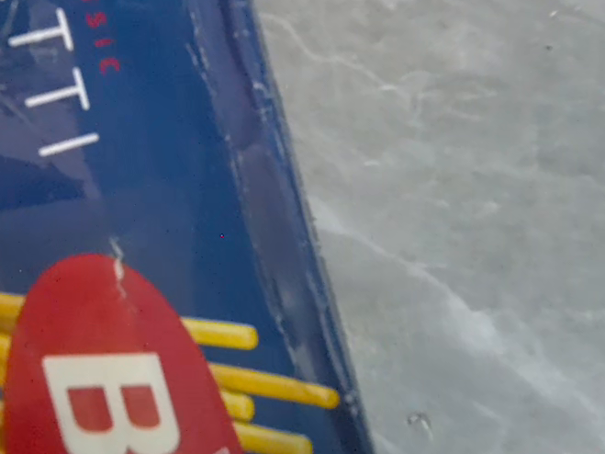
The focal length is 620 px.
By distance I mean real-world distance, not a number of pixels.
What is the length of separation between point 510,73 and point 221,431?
3.89 inches

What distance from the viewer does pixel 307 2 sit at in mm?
129

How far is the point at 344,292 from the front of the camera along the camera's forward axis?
13.5 cm

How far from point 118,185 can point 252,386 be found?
0.033 metres

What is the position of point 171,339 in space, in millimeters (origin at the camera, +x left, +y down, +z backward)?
(18, 14, -84)

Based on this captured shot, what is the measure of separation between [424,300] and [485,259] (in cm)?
1.6

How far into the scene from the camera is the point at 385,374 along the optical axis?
0.457 feet

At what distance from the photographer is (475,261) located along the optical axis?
0.476ft

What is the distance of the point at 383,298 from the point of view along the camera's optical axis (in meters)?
0.138

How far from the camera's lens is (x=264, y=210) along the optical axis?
94 mm

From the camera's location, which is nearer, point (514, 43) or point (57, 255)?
point (57, 255)

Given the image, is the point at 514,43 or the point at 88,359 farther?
the point at 514,43

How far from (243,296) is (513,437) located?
8.5 cm

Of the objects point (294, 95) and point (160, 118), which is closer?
point (160, 118)

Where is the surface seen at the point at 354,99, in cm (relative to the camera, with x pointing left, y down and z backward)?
(-1.0, -2.5, -13.4)

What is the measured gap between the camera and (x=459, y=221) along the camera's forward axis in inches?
5.65

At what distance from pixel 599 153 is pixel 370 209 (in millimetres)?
54

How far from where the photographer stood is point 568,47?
151 mm

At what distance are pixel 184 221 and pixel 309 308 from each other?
0.079 ft

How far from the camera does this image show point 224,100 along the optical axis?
3.59 inches

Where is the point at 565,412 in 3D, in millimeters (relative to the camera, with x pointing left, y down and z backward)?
(-54, 37, -154)
